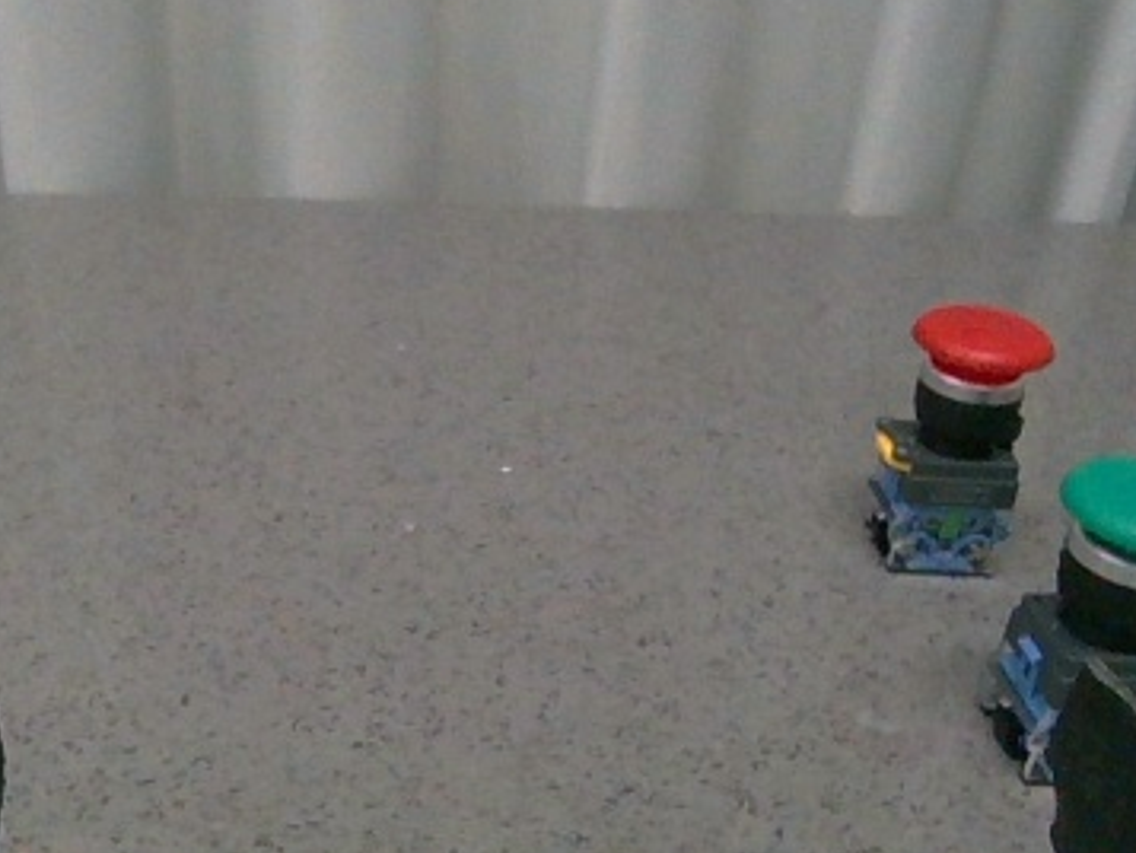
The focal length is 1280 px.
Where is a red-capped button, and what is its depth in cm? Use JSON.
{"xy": [984, 345], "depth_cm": 35.4}
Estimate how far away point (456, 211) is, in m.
0.68
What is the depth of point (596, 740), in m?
0.32
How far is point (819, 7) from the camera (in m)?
0.65
